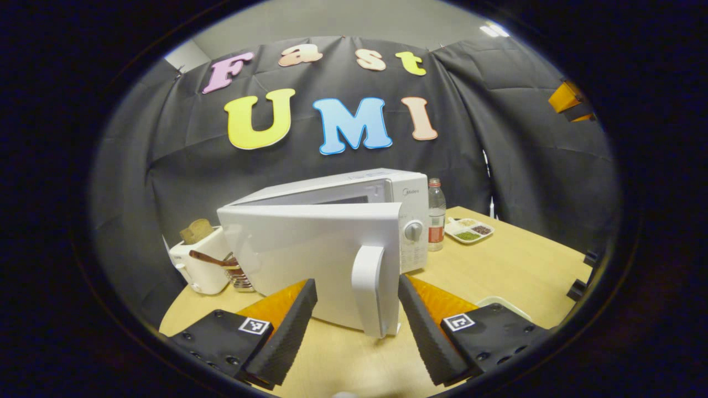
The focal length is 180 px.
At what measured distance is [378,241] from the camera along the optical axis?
0.153 metres

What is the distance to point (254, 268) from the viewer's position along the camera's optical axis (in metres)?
0.284

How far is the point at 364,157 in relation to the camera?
0.775 m

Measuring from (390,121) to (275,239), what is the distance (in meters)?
0.823

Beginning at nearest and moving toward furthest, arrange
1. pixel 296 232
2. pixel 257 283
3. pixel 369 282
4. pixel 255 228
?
pixel 369 282 → pixel 296 232 → pixel 255 228 → pixel 257 283

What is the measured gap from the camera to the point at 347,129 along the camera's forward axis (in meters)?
0.736

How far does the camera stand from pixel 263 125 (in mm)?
635

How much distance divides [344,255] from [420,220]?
23.7 centimetres

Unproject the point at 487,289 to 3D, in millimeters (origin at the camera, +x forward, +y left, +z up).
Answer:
(260, -297, -221)

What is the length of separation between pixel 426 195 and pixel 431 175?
594mm

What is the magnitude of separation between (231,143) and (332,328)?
0.813 metres

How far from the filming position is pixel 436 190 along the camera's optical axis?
1.436 feet

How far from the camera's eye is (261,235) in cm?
22.3

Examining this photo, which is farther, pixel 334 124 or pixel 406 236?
pixel 334 124

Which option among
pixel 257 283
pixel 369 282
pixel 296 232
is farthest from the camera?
pixel 257 283

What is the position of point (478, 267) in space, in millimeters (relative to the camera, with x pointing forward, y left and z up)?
(348, -330, -195)

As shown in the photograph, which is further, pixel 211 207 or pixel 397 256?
pixel 211 207

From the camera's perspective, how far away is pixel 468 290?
28.2 centimetres

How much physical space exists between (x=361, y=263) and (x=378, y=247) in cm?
2.3

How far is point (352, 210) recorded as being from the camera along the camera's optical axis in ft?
0.526

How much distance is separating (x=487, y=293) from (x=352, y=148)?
2.525 feet

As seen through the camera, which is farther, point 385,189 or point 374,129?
point 374,129

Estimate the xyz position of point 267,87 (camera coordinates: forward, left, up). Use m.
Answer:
(0.610, 0.414, 0.633)
